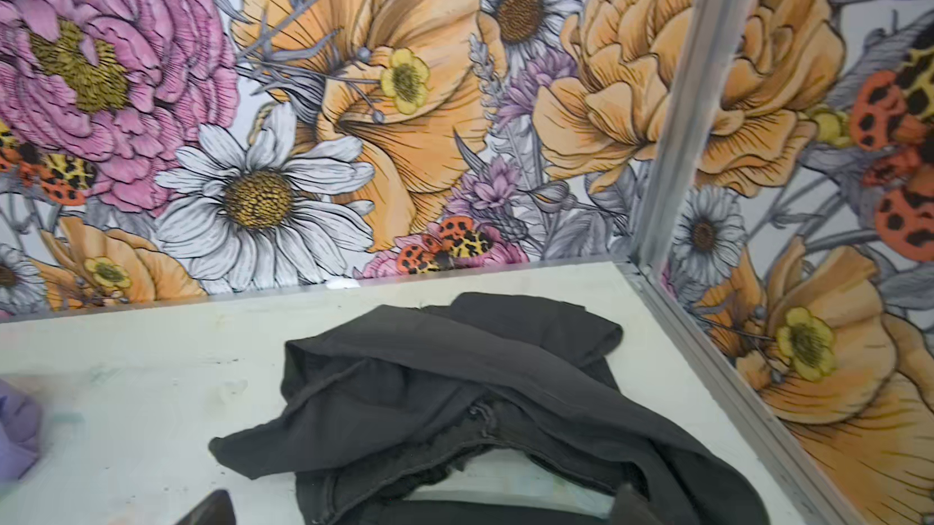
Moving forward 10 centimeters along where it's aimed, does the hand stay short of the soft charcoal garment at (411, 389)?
yes
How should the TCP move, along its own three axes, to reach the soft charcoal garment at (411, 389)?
left: 0.6 centimeters, then down: 14.5 centimeters, then forward: 21.4 centimeters
